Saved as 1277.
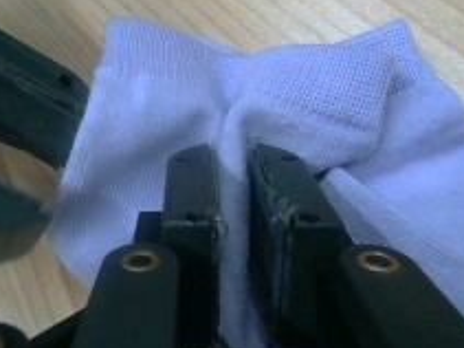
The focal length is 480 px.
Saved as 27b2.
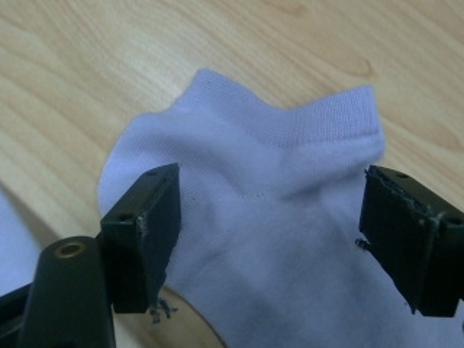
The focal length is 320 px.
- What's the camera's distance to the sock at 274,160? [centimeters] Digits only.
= 10.1
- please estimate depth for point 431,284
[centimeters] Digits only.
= 6.5
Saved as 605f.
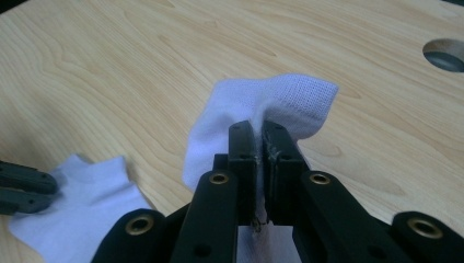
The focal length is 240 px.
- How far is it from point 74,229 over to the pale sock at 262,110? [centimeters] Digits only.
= 18.2
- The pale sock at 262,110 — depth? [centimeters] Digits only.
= 9.6
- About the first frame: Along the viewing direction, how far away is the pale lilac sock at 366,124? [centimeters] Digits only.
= 9.1
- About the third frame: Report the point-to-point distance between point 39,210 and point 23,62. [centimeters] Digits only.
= 23.0
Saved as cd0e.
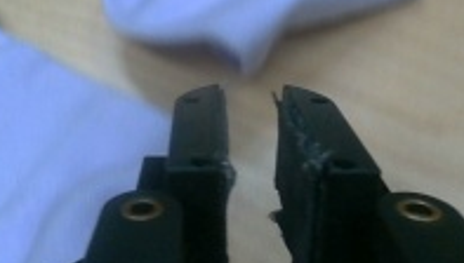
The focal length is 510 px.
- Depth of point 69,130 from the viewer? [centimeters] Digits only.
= 17.1
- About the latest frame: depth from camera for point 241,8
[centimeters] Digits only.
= 15.5
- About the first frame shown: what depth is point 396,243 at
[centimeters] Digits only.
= 8.8
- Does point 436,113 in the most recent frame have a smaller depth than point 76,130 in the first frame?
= no
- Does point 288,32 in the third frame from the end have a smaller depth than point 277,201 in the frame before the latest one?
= no
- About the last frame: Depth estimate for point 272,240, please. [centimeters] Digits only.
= 15.8
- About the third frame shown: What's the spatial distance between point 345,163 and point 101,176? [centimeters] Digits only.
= 20.1
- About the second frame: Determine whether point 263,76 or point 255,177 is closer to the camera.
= point 255,177
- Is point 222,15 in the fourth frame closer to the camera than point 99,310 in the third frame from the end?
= no
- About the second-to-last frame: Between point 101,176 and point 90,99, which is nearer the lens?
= point 101,176
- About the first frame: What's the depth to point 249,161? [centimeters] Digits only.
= 9.3
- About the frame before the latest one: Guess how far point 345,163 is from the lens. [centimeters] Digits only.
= 19.3
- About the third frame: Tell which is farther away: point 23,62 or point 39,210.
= point 23,62
